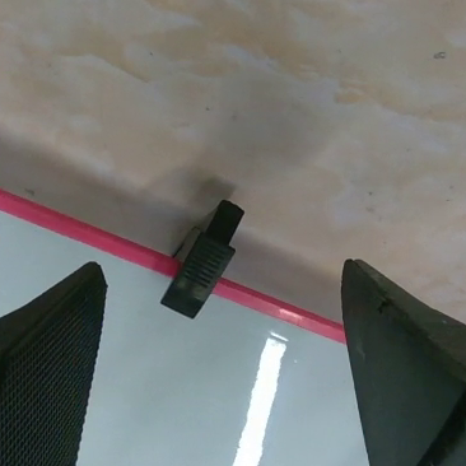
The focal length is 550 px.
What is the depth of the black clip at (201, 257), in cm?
18.5
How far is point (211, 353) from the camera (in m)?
0.219
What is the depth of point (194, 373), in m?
0.224
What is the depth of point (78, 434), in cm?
11.5
